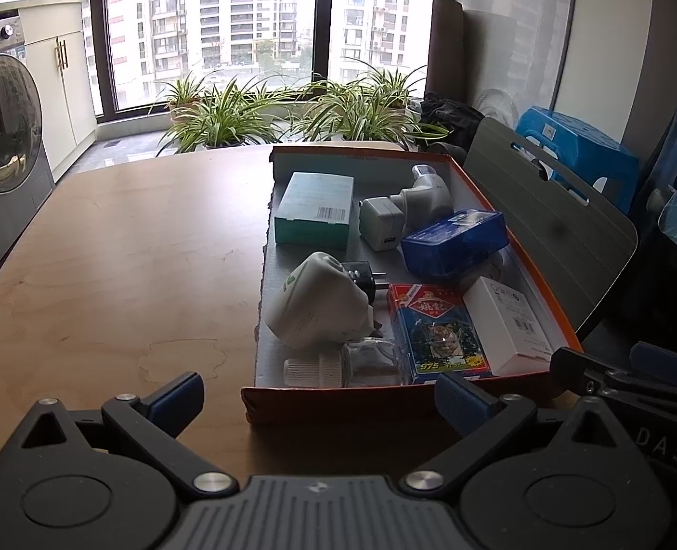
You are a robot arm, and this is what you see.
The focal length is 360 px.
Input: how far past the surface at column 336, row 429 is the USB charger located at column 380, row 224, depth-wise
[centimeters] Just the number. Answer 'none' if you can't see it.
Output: 11.2
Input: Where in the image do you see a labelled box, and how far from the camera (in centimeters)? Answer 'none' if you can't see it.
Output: column 508, row 322, 22.6 cm
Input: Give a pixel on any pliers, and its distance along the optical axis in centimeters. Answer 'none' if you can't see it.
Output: none
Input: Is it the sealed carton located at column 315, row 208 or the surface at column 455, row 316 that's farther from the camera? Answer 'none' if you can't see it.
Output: sealed carton located at column 315, row 208
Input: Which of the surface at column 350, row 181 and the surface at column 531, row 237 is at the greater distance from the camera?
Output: surface at column 531, row 237
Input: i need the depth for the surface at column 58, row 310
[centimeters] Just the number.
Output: 25.3
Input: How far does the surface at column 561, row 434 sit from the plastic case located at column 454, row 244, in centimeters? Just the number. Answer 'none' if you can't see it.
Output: 21.7
